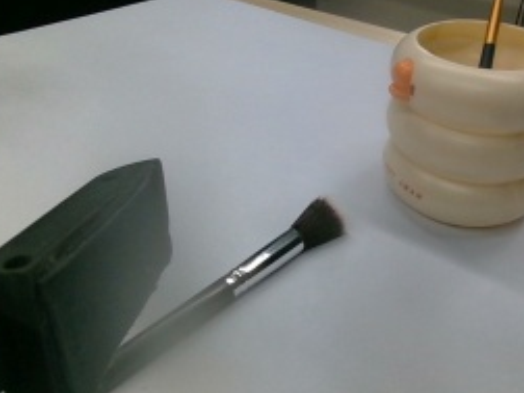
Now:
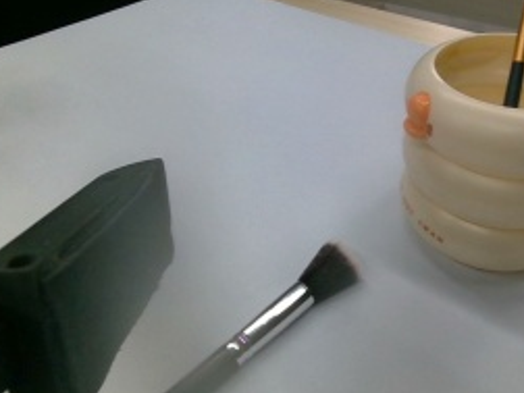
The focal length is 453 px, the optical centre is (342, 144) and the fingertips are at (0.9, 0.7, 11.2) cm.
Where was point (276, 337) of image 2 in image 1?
[271, 274]
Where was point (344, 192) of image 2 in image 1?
[331, 164]
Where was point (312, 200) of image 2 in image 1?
[302, 170]
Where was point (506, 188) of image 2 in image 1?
[478, 143]
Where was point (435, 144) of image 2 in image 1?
[417, 105]
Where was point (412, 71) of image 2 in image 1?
[397, 46]
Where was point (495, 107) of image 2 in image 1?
[470, 68]
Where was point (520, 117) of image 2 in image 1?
[491, 78]
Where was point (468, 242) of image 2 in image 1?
[444, 198]
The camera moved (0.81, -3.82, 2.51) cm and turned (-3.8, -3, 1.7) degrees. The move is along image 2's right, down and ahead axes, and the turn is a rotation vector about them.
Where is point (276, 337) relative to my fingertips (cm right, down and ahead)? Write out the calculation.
In image 1: (271, 274)
Lens distortion: small
Without the rotation = (271, 274) rotated by (3.8, 3, -1.7) degrees = (299, 243)
Disparity in y = 243 - 337 = -94 px
Pixels from centre = 243 - 144 = 99 px
Depth = (focal length * move down - pixels from centre * move ahead) / disparity = (453 * (-3.82) - 99 * 2.51) / (-94) = (-1730.46 - 248.49) / (-94) = -1978.95 / (-94) = 21.1 cm
Right of the camera = (x - centre x) * depth / focal length = (276 - 342) * 21.1 / 453 = -3.1 cm
Down from the camera = (y - centre y) * depth / focal length = (337 - 144) * 21.1 / 453 = 9.0 cm
Offset = (right, down, depth) - fingertips = (-3.1, 9.0, 21.1) - (0.9, 0.7, 11.2) = (-4.0, 8.3, 9.9) cm
Between the fingers? no
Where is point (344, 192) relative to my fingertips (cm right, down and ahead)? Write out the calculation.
In image 1: (331, 164)
Lens distortion: small
Without the rotation = (331, 164) rotated by (3.8, 3, -1.7) degrees = (355, 134)
Disparity in y = 134 - 192 = -58 px
Pixels from centre = 134 - 144 = -10 px
Depth = (focal length * move down - pixels from centre * move ahead) / disparity = (453 * (-3.82) - (-10) * 2.51) / (-58) = (-1730.46 - (-25.1)) / (-58) = -1705.36 / (-58) = 29.4 cm
Right of the camera = (x - centre x) * depth / focal length = (344 - 342) * 29.4 / 453 = 0.1 cm
Down from the camera = (y - centre y) * depth / focal length = (192 - 144) * 29.4 / 453 = 3.1 cm
Offset = (right, down, depth) - fingertips = (0.1, 3.1, 29.4) - (0.9, 0.7, 11.2) = (-0.8, 2.4, 18.2) cm
Between the fingers? no
